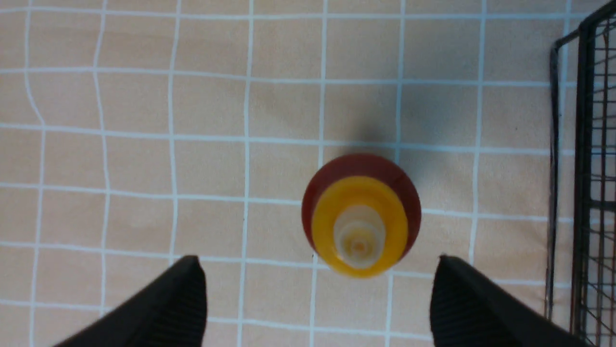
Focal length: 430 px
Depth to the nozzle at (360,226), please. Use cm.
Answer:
13 cm.
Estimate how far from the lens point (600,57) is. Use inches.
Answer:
10 in.
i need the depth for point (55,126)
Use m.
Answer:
0.30 m.
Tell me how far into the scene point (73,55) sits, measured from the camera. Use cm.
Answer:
30 cm.
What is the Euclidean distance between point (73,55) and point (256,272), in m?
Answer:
0.19 m.
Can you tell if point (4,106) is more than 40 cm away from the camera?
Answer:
No.
